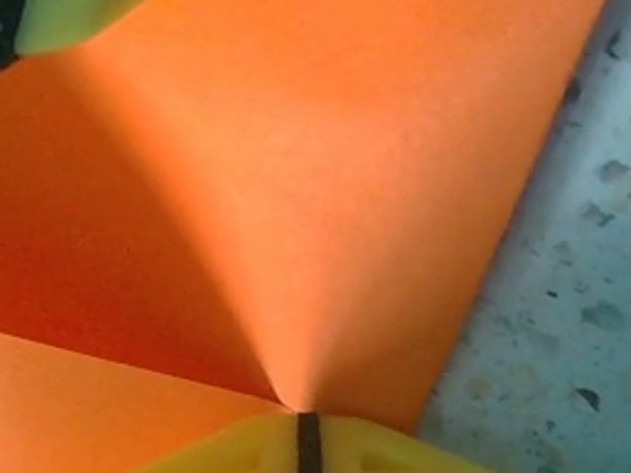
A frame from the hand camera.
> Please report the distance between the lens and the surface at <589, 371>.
Around 8.4 centimeters.
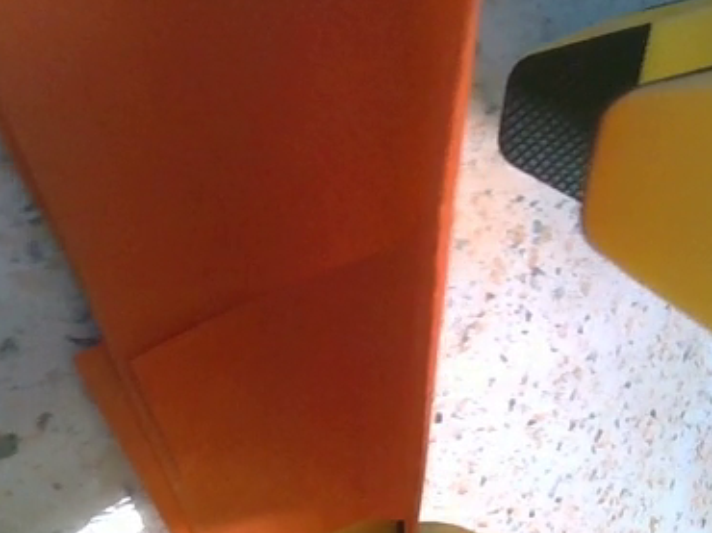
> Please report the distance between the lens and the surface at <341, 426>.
Around 12.2 centimeters.
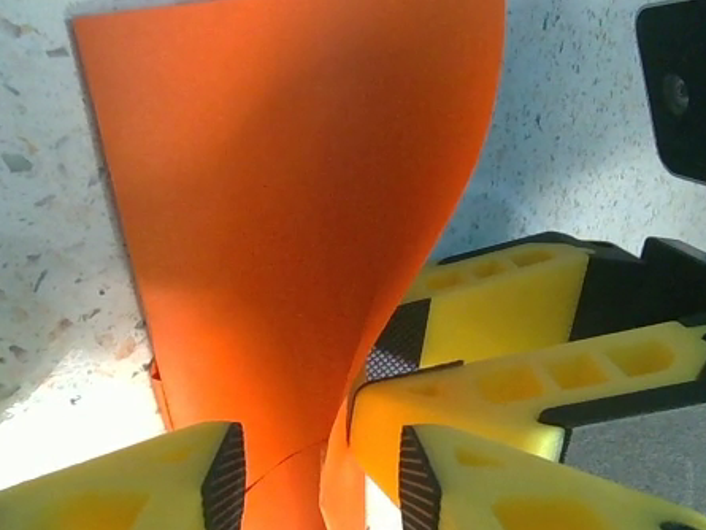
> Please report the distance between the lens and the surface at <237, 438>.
Around 8.8 centimeters.
